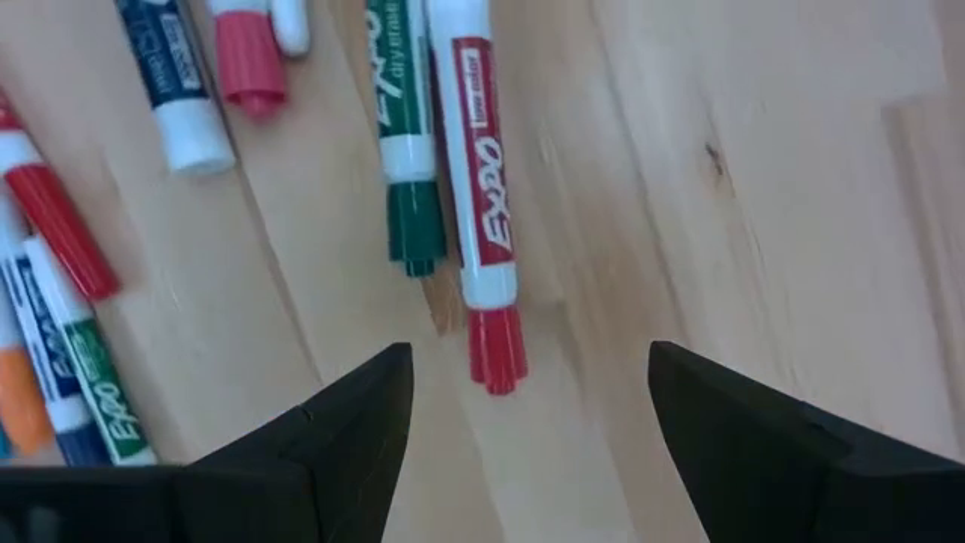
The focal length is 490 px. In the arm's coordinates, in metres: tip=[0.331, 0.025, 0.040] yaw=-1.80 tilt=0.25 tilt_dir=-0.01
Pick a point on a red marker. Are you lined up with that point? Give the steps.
Red marker: pixel (32, 180)
Going straight down, the gripper lands at: (526, 319)
Error right in the image ≈ -0.156 m
Error up in the image ≈ 0.044 m
Image right, in the arm's axes = (cos(yaw), sin(yaw)) = (cos(-1.80), sin(-1.80)) = (-0.227, -0.974)
Image up, in the arm's axes = (-sin(yaw), cos(yaw)) = (0.974, -0.227)
Move = error right × image right + error up × image up = -0.156 × (-0.227, -0.974) + 0.044 × (0.974, -0.227) = (0.078, 0.142) m
New position = tip + move = (0.331, 0.025) + (0.078, 0.142) = (0.409, 0.167) m
Length of the move = √(0.078² + 0.142²) = 0.162 m
Lined up (within 0.02 m)? 0.162 ≥ 0.02, so no
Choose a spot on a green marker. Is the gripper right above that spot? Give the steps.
Green marker: pixel (410, 127)
Going straight down, the gripper lands at: (526, 319)
Error right in the image ≈ -0.034 m
Error up in the image ≈ 0.057 m
Image right, in the arm's axes = (cos(yaw), sin(yaw)) = (cos(-1.80), sin(-1.80)) = (-0.227, -0.974)
Image up, in the arm's axes = (-sin(yaw), cos(yaw)) = (0.974, -0.227)
Move = error right × image right + error up × image up = -0.034 × (-0.227, -0.974) + 0.057 × (0.974, -0.227) = (0.063, 0.020) m
New position = tip + move = (0.331, 0.025) + (0.063, 0.020) = (0.394, 0.045) m
Length of the move = √(0.063² + 0.020²) = 0.066 m
Lined up (within 0.02 m)? 0.066 ≥ 0.02, so no
